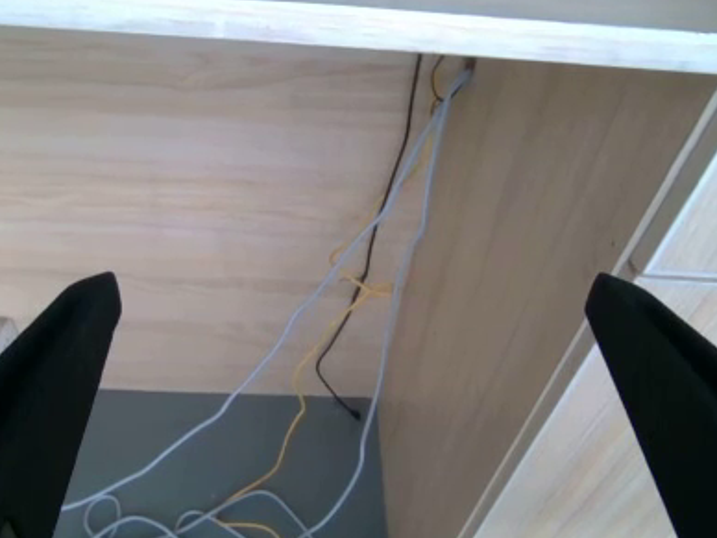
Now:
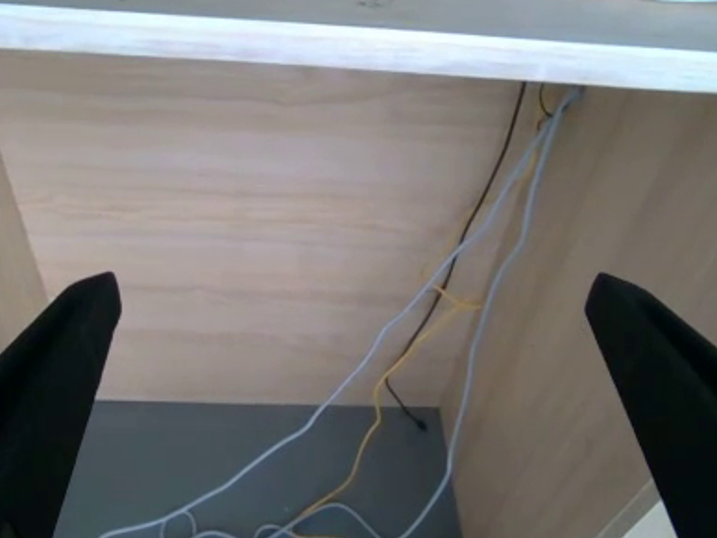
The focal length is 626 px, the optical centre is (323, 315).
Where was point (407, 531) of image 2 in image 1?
[326, 517]
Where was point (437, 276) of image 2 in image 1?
[350, 263]
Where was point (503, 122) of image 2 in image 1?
[402, 106]
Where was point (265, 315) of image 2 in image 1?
[190, 302]
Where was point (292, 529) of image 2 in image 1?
[216, 515]
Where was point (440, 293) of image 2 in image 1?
[353, 280]
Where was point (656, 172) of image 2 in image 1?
[514, 154]
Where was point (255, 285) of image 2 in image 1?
[177, 272]
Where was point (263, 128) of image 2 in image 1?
[166, 113]
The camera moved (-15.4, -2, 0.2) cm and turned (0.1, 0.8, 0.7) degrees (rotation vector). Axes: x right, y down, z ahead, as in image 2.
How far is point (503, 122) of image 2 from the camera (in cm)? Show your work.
Match in image 1: (402, 106)
Lens distortion: small
Corrected for the turn = (402, 106) rotated by (-0.1, -0.8, -0.7) degrees = (391, 107)
Disparity in x = 391 - 503 = -112 px
Pixels from centre = 391 - 323 = 68 px
Depth = (focal length * move right - pixels from centre * move ahead) / disparity = (626 * (-15.4) - 68 * 0.2) / (-112) = (-9640.4 - 13.6) / (-112) = -9654 / (-112) = 86.2 cm
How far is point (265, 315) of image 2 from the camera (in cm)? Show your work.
Match in image 1: (190, 302)
Lens distortion: small
Corrected for the turn = (190, 302) rotated by (-0.1, -0.8, -0.7) degrees = (181, 305)
Disparity in x = 181 - 265 = -84 px
Pixels from centre = 181 - 323 = -142 px
Depth = (focal length * move right - pixels from centre * move ahead) / disparity = (626 * (-15.4) - (-142) * 0.2) / (-84) = (-9640.4 - (-28.4)) / (-84) = -9612 / (-84) = 114.4 cm
